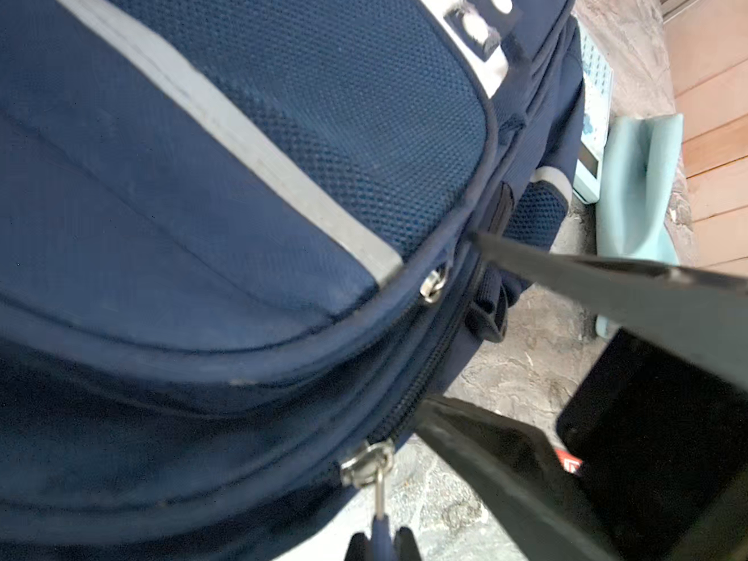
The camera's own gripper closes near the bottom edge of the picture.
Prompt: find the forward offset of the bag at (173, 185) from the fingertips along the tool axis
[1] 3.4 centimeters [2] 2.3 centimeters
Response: [2]

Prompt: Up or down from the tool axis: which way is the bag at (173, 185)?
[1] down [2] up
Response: [2]

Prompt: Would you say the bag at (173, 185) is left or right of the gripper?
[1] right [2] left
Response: [2]

